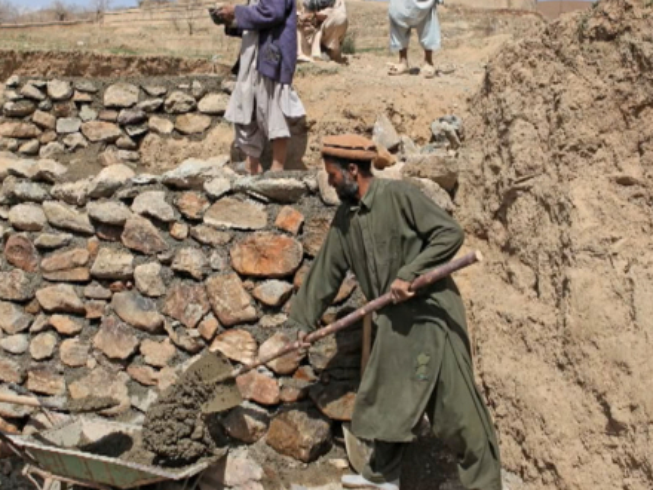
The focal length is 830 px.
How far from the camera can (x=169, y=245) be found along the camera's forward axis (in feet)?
15.3

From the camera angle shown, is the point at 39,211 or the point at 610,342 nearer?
the point at 610,342

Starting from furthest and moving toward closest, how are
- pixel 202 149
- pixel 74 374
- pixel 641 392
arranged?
pixel 202 149, pixel 74 374, pixel 641 392

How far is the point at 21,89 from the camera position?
19.0 feet

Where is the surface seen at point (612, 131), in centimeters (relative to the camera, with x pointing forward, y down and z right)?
(384, -52, 131)

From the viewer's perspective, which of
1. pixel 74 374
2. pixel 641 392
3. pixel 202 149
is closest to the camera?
pixel 641 392

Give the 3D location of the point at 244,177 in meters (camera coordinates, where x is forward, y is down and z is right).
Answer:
(4.55, -0.37, -0.45)

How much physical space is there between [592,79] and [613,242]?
79 centimetres

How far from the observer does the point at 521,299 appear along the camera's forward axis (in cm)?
406

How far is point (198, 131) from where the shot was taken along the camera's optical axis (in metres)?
5.88

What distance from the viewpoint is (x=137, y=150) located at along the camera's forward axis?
5.87 metres

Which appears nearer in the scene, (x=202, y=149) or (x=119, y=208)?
(x=119, y=208)

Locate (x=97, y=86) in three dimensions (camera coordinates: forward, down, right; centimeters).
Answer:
(588, -113, -164)

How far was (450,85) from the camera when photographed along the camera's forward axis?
20.1 feet

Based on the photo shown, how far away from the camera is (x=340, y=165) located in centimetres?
360

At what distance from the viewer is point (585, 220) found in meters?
3.79

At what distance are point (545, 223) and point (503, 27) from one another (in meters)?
12.2

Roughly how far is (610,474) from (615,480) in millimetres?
31

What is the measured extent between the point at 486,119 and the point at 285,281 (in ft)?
4.55

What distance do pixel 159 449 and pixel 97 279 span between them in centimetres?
147

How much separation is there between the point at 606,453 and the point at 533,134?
153 cm

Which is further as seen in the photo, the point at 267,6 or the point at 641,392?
the point at 267,6

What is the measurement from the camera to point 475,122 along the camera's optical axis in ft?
15.0
